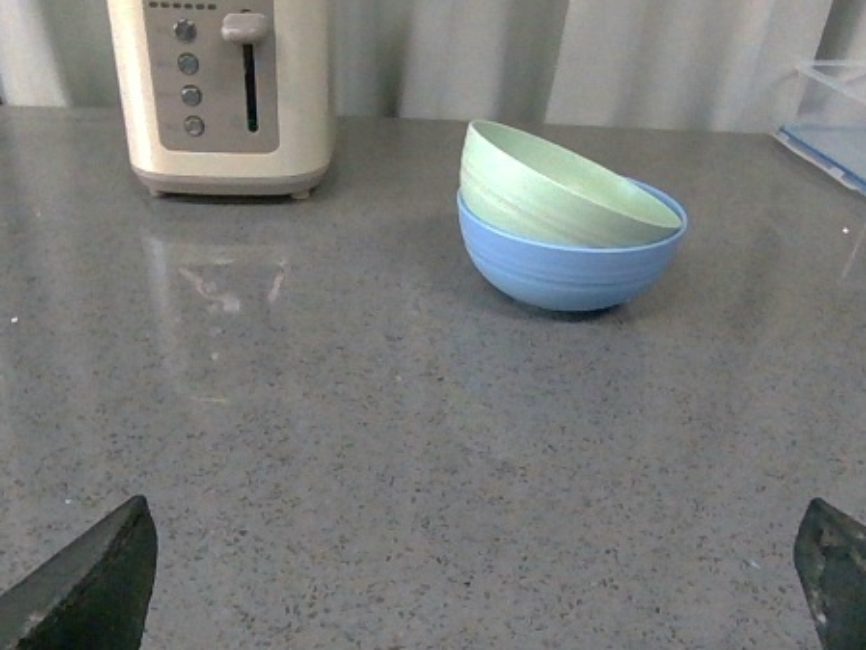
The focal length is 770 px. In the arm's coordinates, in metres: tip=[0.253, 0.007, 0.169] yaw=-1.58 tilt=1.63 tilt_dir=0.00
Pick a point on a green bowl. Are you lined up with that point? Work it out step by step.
Green bowl: at (537, 189)
Spot straight below the gripper: below the image
Gap right in the image ≈ 0.064 m
Gap up in the image ≈ 0.314 m
Image right, in the arm's axes = (cos(yaw), sin(yaw)) = (cos(-1.58), sin(-1.58)) = (-0.009, -1.000)
Image up, in the arm's axes = (-sin(yaw), cos(yaw)) = (1.000, -0.009)
Move = gap right * image right + gap up * image up = 0.064 * (-0.009, -1.000) + 0.314 * (1.000, -0.009) = (0.313, -0.067) m
Target = tip + move = (0.253, 0.007) + (0.313, -0.067) = (0.566, -0.060) m
Distance to move = sqrt(0.313^2 + (-0.067)^2) = 0.320 m
Lined up (within 0.02 m)? 0.320 >= 0.02, so no
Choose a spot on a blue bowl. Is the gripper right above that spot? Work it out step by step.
Blue bowl: at (558, 276)
Spot straight below the gripper: below the image
Gap right in the image ≈ 0.080 m
Gap up in the image ≈ 0.309 m
Image right, in the arm's axes = (cos(yaw), sin(yaw)) = (cos(-1.58), sin(-1.58)) = (-0.009, -1.000)
Image up, in the arm's axes = (-sin(yaw), cos(yaw)) = (1.000, -0.009)
Move = gap right * image right + gap up * image up = 0.080 * (-0.009, -1.000) + 0.309 * (1.000, -0.009) = (0.308, -0.083) m
Target = tip + move = (0.253, 0.007) + (0.308, -0.083) = (0.561, -0.076) m
Distance to move = sqrt(0.308^2 + (-0.083)^2) = 0.319 m
Lined up (within 0.02 m)? 0.319 >= 0.02, so no
